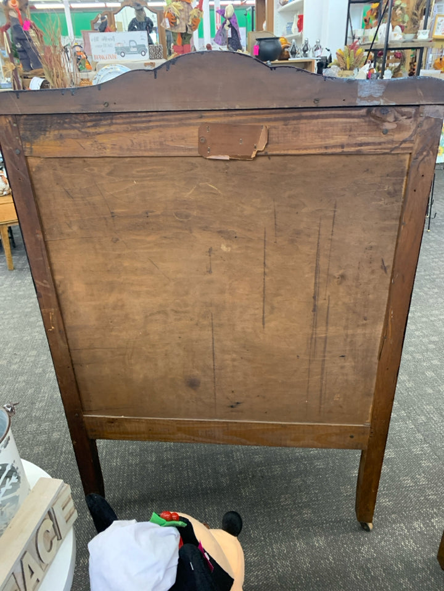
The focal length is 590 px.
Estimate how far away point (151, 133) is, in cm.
167.8
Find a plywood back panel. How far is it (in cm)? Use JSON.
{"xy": [222, 281], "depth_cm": 179.3}
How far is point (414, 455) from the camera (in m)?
2.31
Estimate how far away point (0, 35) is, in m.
3.55
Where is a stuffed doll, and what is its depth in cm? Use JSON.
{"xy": [229, 29], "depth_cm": 399.6}
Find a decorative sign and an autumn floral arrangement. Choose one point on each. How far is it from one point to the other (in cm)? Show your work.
Decorative sign: pixel (118, 46), depth: about 362.5 cm
Autumn floral arrangement: pixel (349, 58), depth: about 333.1 cm
Gap in the image plane: about 138.1 cm
Depth gap = 362.5 - 333.1 = 29.4 cm
Straight-line distance = sqrt(gap in the image plane^2 + depth gap^2) = sqrt(138.1^2 + 29.4^2) = 141.2 cm
